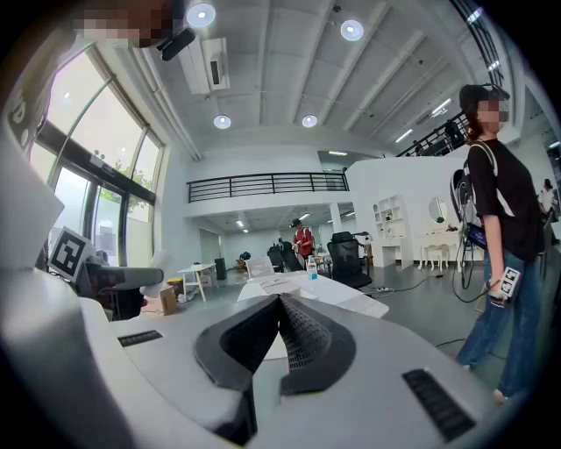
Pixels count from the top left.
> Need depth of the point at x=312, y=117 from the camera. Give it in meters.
3.38
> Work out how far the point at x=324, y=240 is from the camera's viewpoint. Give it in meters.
5.80
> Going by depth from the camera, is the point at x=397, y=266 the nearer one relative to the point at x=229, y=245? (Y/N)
Y.
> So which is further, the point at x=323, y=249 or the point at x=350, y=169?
point at x=323, y=249
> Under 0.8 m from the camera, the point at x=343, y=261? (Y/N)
N.
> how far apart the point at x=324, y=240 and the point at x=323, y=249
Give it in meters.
0.54
